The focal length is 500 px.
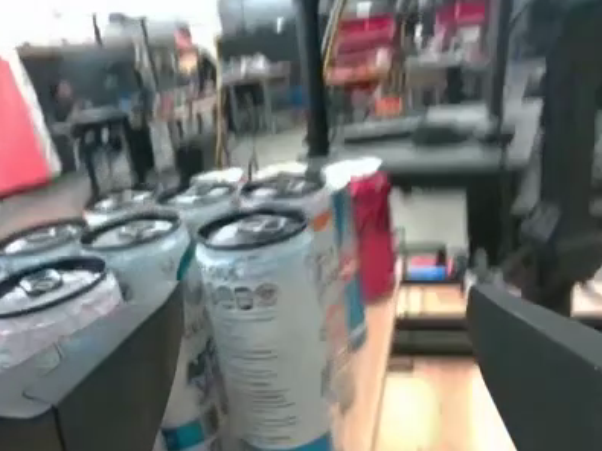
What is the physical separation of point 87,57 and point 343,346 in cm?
413.8

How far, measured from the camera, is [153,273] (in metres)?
0.234

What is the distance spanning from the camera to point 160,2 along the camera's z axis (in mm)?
4768

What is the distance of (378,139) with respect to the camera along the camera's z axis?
1143 mm

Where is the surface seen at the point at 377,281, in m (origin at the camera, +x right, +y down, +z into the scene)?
(0.068, 0.050, 0.450)

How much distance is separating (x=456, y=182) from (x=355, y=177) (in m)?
0.529

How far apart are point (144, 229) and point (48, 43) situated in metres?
5.181

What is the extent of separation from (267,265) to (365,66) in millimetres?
5220

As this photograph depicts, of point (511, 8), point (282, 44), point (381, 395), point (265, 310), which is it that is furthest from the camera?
point (282, 44)

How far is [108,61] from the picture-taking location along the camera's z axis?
3.881 m

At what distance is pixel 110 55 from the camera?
3.877 metres

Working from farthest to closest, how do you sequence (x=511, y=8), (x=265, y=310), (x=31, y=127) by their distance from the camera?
(x=31, y=127), (x=511, y=8), (x=265, y=310)

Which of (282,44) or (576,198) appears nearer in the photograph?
(576,198)

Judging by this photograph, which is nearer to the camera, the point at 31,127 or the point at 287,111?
the point at 31,127

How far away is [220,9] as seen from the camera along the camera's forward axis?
16.123ft

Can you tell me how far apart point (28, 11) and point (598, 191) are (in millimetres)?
5076

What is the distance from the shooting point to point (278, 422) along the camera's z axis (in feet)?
0.770

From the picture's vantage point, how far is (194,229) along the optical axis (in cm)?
28.9

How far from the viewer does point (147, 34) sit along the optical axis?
4684mm

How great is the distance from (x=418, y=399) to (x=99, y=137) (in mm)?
3997

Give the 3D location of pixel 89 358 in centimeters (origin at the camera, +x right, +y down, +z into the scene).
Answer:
(-3.0, 1.9, 6.9)

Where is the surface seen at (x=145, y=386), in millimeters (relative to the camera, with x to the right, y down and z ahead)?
(-26, 27, 83)
